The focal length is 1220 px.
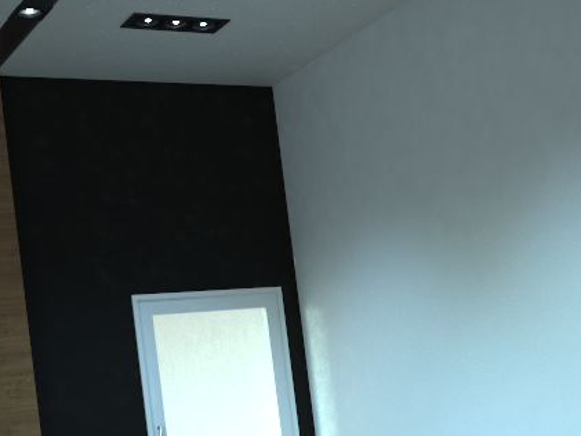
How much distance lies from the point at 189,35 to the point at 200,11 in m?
0.43

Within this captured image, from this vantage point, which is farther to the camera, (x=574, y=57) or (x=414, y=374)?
(x=414, y=374)

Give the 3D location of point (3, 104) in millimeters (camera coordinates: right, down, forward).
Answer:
(-1942, -754, 8619)

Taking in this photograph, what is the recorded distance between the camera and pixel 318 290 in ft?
29.9

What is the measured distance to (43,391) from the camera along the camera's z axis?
8308 millimetres

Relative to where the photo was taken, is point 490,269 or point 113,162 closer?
point 490,269

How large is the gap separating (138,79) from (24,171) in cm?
112

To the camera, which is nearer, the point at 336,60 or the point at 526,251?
the point at 526,251

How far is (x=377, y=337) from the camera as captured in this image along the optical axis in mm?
8423

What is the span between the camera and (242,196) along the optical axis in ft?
30.6

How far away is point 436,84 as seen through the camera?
7.77 metres

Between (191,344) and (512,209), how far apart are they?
9.41 feet

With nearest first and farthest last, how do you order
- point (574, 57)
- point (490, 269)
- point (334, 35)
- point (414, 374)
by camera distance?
point (574, 57) → point (490, 269) → point (414, 374) → point (334, 35)

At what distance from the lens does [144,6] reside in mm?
7639

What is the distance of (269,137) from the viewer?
9.56 metres

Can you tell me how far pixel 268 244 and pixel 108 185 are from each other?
51.1 inches

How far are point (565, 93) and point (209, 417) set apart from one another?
3.67 meters

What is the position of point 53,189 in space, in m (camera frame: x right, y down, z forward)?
(-1.63, -0.18, 8.65)

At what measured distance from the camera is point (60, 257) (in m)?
8.57

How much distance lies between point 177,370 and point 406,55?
276 centimetres

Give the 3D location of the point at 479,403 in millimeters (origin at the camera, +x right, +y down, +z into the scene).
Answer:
(1164, 1136, 7414)

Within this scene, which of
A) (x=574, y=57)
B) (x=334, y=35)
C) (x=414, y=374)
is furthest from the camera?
(x=334, y=35)

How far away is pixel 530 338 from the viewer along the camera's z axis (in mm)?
6986
